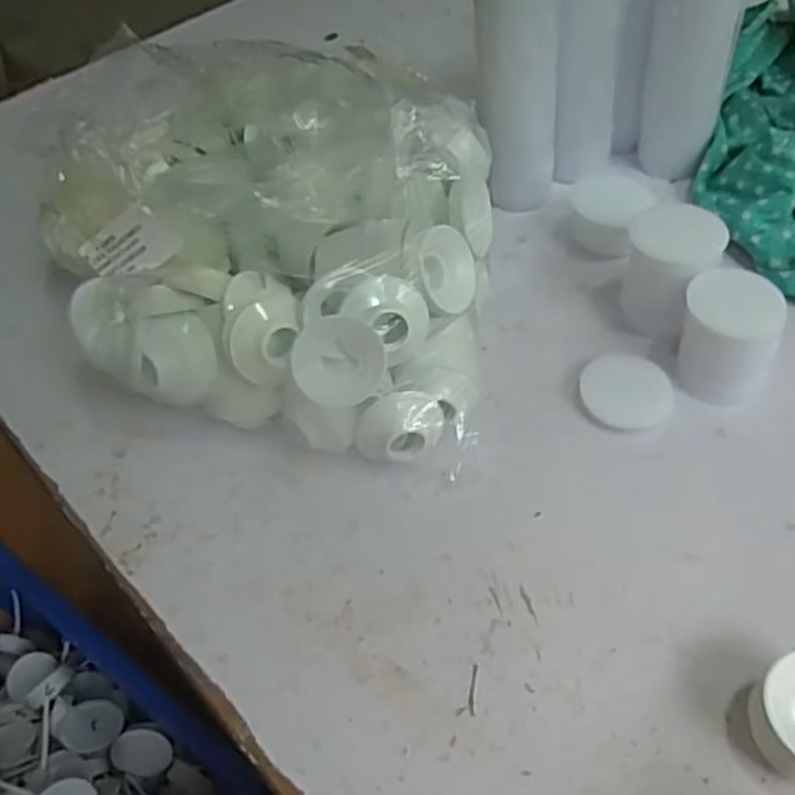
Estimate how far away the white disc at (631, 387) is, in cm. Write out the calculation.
Endpoints: (578, 392), (673, 392)
Real size ≈ 6.4 cm
Size in pixels = 673 − 578 = 95 px
Focal length ≈ 750 px
Depth = focal length × real size ÷ size in pixels = 750 × 6.4 ÷ 95 = 50.5 cm
